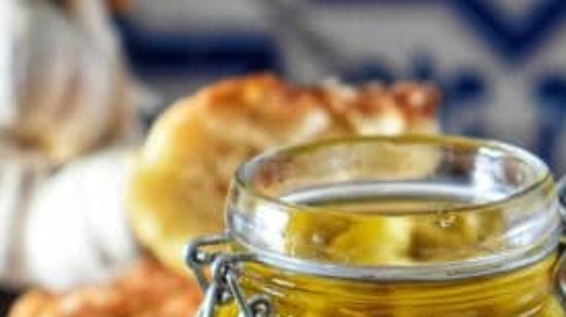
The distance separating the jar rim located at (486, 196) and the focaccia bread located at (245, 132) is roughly 7.3 inches.
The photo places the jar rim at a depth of 30.0 inches.
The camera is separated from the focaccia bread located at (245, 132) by 36.7 inches.
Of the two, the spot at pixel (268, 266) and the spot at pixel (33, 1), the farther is the spot at pixel (33, 1).
